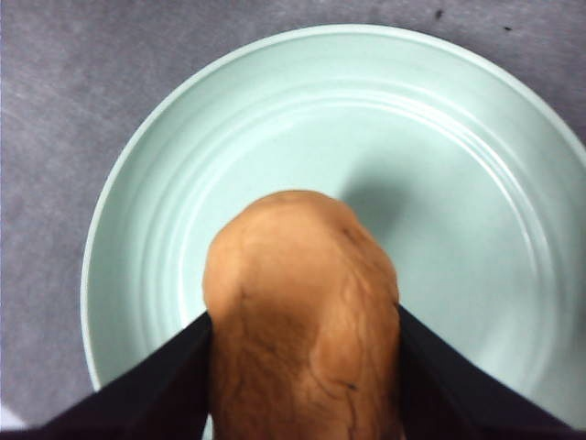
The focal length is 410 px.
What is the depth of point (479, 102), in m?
0.154
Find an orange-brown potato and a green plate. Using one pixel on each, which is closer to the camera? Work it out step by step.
Orange-brown potato: pixel (302, 293), depth ~ 10.1 cm
Green plate: pixel (391, 121), depth ~ 16.8 cm
Comparison: 10.1 < 16.8
Closer to the camera: orange-brown potato
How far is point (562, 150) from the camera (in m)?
0.143
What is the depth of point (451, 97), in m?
0.158
